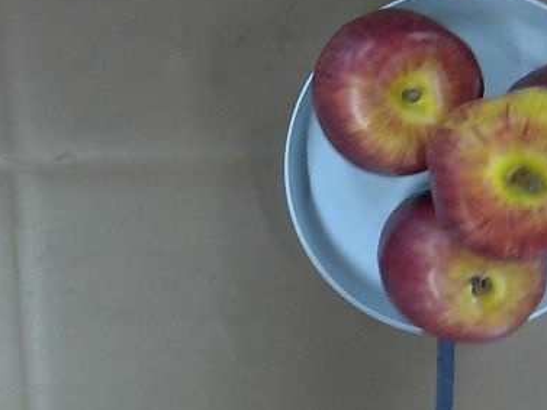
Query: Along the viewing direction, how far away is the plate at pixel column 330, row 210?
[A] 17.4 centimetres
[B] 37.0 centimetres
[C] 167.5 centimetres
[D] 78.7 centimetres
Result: [B]
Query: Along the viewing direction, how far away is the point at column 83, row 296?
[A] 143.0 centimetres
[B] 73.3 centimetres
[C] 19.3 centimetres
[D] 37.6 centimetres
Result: [D]
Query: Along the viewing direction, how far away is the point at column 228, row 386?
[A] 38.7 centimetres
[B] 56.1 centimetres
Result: [A]
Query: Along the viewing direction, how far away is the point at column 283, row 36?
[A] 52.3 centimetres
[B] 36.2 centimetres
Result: [B]
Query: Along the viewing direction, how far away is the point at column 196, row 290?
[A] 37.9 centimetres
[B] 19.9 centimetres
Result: [A]
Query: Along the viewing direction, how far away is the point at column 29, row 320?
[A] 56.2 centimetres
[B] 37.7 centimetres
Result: [B]
